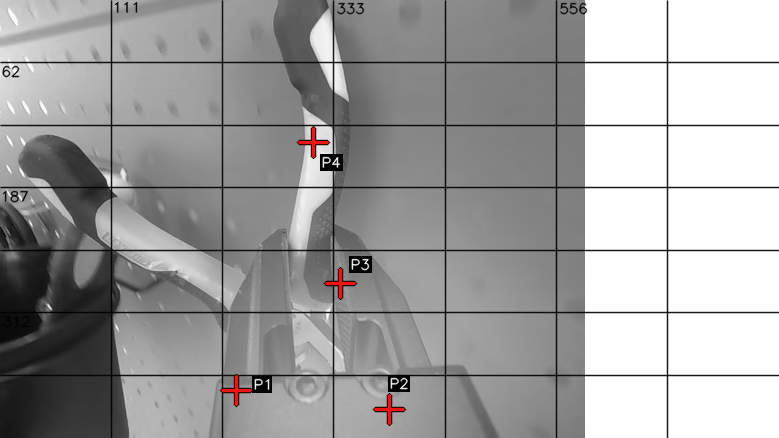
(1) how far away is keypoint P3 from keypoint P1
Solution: The distance from keypoint P1 to keypoint P3 is 4.6 cm.
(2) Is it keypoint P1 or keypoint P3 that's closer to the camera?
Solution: Looking at keypoint P1 and keypoint P3, what sits nearer the lens is keypoint P1.
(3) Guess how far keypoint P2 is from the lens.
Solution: The distance from the camera to keypoint P2 comes out to 6.0 cm.
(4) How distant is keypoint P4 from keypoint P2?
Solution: The distance of keypoint P2 from keypoint P4 is about 7.2 cm.
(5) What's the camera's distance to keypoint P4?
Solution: From the viewpoint of this photo, keypoint P4 is 10.6 cm away.
